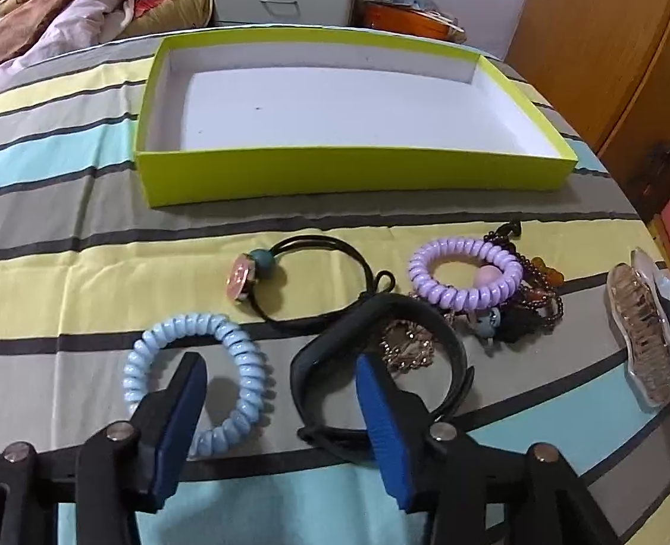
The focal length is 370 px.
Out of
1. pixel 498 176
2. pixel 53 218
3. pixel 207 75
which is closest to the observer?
pixel 53 218

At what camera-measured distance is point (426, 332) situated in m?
0.152

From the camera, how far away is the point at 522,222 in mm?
206

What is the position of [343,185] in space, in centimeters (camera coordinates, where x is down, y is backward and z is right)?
(-4.4, -18.3, 0.5)

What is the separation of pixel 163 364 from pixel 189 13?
0.967m

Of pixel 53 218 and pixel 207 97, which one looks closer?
pixel 53 218

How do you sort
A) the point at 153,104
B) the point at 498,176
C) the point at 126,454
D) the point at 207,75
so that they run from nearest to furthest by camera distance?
the point at 126,454 < the point at 153,104 < the point at 498,176 < the point at 207,75

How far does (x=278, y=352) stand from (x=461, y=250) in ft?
0.328

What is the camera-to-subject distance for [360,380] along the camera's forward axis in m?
0.117

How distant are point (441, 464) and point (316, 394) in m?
0.065

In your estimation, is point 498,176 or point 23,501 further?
point 498,176

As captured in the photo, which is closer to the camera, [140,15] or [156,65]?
[156,65]

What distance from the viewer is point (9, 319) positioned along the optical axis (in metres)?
0.113

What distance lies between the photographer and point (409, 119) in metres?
0.239

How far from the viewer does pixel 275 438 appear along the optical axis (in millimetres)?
119

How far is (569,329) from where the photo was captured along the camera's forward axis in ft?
0.561

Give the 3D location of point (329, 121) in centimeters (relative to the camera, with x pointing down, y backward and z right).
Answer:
(-9.5, -21.8, -0.1)

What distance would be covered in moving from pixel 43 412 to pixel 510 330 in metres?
0.198

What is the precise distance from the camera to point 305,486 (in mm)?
111

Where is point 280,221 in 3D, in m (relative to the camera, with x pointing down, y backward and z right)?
(-0.024, -0.170, -0.025)

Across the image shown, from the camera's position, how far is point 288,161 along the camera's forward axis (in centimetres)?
15.7

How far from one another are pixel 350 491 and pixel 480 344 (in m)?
0.085

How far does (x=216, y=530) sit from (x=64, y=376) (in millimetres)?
83
